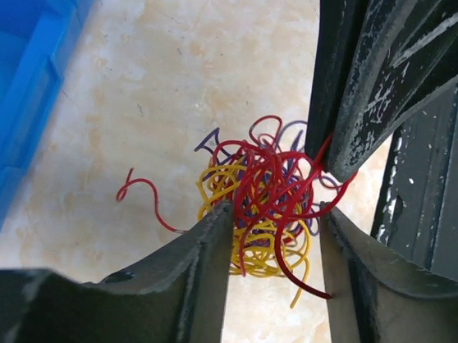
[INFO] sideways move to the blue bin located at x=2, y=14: 7.1 inches to the left
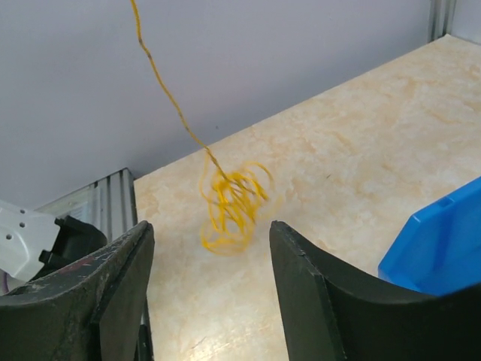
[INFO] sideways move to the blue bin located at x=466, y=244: 10.2 inches to the right
